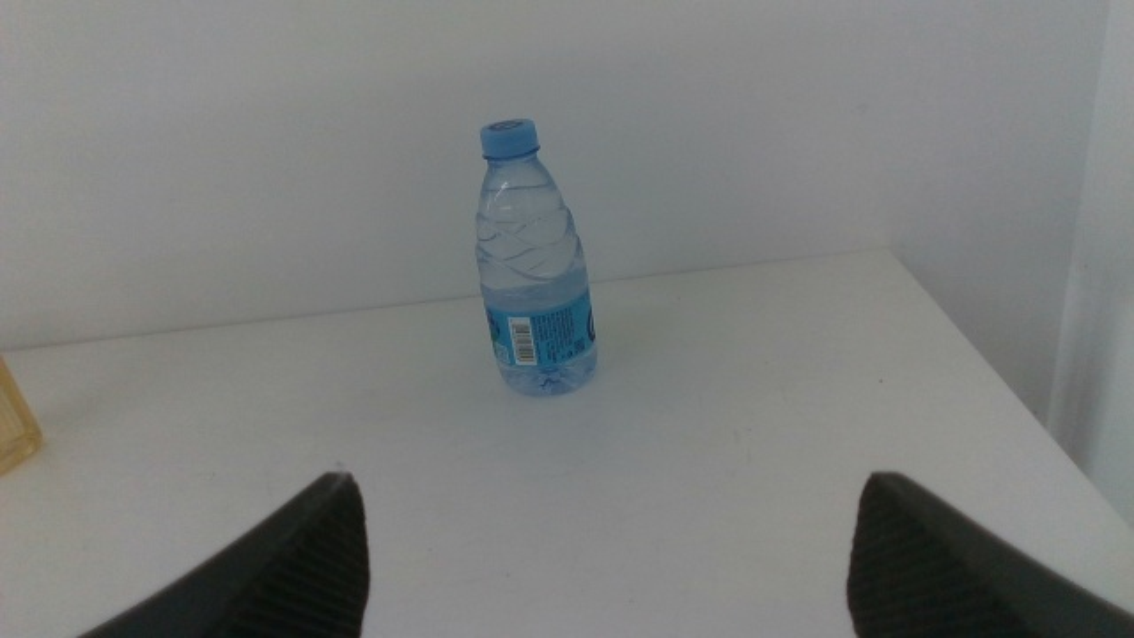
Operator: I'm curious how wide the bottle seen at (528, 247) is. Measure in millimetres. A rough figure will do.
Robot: 61 mm.
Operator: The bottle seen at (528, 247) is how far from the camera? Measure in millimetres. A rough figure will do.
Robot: 452 mm.
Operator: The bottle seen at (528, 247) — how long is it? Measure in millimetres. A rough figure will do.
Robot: 164 mm.
